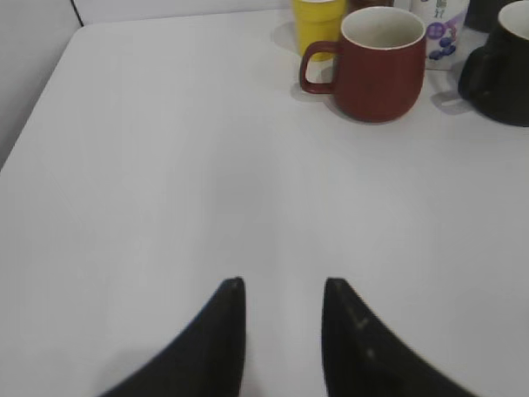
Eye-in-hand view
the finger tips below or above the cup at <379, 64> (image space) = below
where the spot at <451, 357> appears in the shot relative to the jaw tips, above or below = below
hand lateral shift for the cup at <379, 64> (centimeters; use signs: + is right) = 9
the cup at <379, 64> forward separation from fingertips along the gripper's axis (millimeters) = 290
